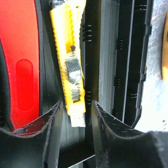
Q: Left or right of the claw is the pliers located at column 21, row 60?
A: It's left for the pliers located at column 21, row 60.
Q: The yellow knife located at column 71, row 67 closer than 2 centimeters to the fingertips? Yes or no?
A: no
